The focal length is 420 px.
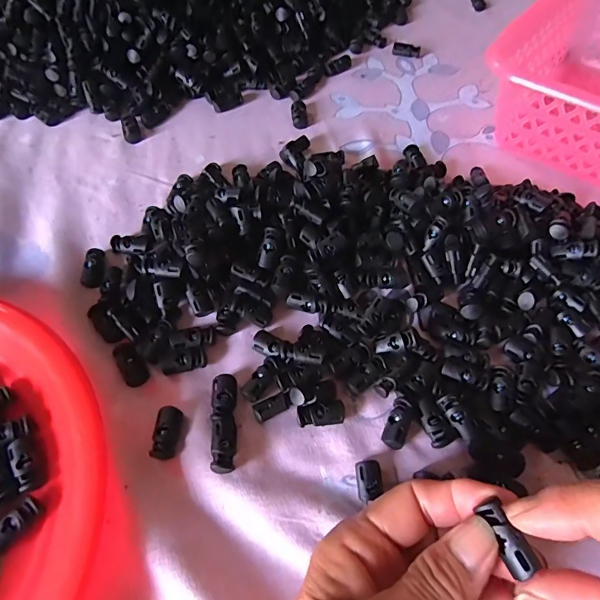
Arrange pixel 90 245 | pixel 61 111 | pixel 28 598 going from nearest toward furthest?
pixel 28 598, pixel 90 245, pixel 61 111

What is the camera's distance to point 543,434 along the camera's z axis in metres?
0.238

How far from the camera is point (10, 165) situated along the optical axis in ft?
1.136

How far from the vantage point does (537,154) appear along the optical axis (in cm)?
34.0

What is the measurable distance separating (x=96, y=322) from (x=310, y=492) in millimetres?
169

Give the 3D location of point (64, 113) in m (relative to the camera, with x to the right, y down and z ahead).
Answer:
(-0.209, -0.166, 0.376)

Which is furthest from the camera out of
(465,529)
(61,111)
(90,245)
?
(61,111)

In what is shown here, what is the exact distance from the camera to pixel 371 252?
0.950 feet

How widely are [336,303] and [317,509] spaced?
0.123m

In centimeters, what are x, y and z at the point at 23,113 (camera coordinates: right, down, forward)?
(-24.3, -16.4, 37.3)

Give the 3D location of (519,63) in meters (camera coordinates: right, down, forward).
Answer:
(0.174, -0.188, 0.336)

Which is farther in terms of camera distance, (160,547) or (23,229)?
(23,229)

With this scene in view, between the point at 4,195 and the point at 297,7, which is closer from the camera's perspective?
the point at 4,195

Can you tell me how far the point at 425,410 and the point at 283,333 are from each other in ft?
0.319

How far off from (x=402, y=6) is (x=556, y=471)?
46.9 cm

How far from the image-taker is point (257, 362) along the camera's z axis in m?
0.265

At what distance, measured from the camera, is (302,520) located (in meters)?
0.219

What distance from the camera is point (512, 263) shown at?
0.285m

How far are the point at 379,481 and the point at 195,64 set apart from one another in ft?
1.237

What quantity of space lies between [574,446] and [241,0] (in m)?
0.442

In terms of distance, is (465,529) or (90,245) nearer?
(465,529)

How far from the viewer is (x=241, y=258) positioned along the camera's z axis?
28.3cm

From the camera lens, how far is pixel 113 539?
0.207m
